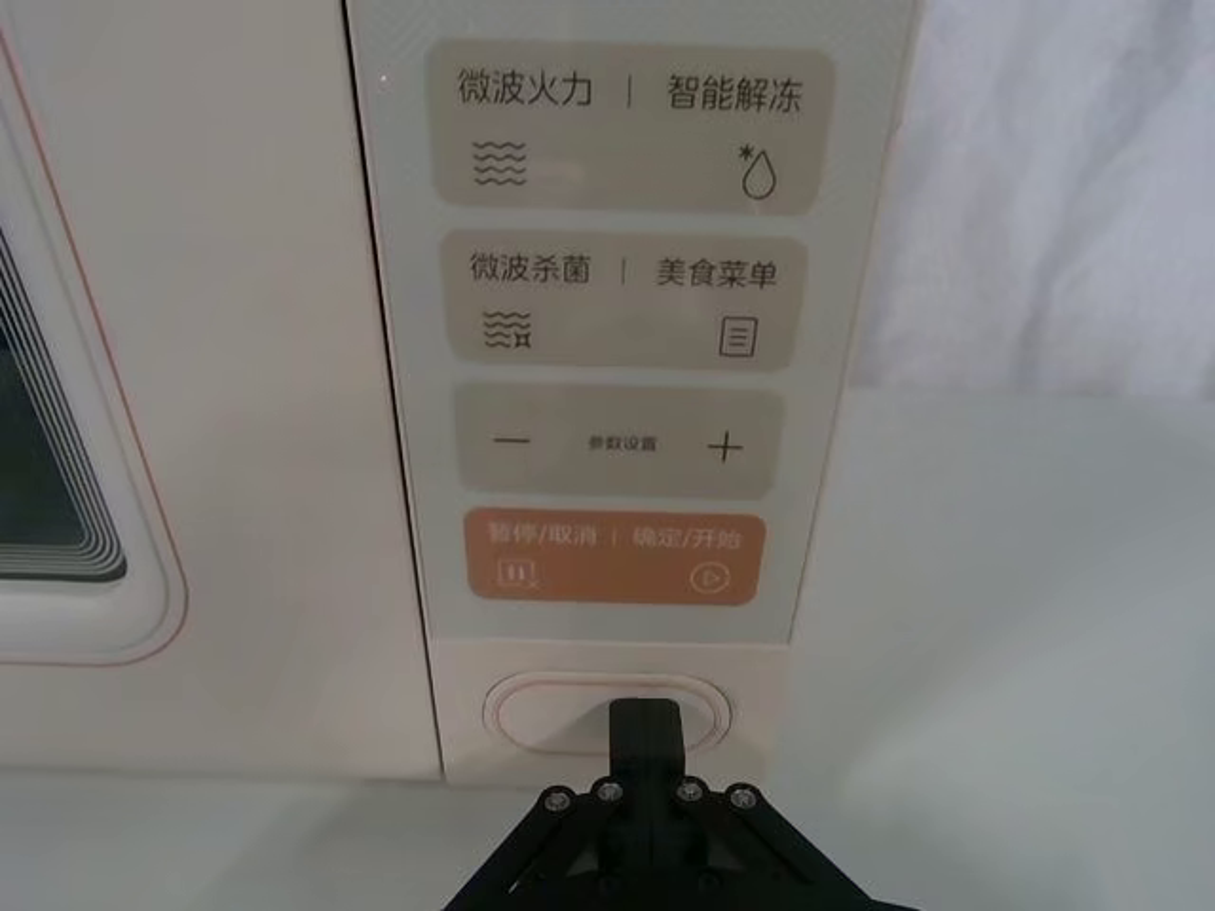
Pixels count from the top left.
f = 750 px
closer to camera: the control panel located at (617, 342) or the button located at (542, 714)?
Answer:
the control panel
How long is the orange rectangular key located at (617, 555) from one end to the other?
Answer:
roughly 5.9 centimeters
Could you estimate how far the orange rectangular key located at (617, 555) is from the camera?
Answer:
roughly 14.9 centimeters
